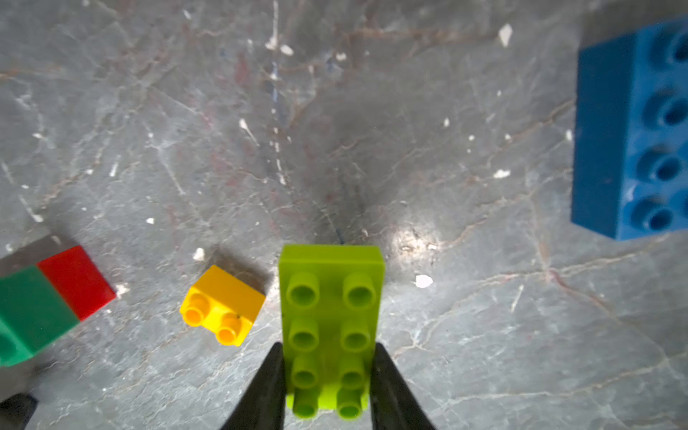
(1) In photo terms, if a rope tied to the yellow brick near x=220, y=305 is pulled rightwards, does the yellow brick near x=220, y=305 move toward the centre or away from the centre?
1: away from the centre 2: toward the centre
Solution: 2
(2) A vertical line sweeps across the photo from left to right. Which does it reach last, the yellow brick near x=220, y=305 or the lime-green brick near x=330, y=276?
1: the lime-green brick 2: the yellow brick
Solution: 1
(3) Would a depth camera at this viewpoint give the lime-green brick near x=330, y=276 a lesser depth reading than the yellow brick near x=220, y=305?
1: no 2: yes
Solution: 2
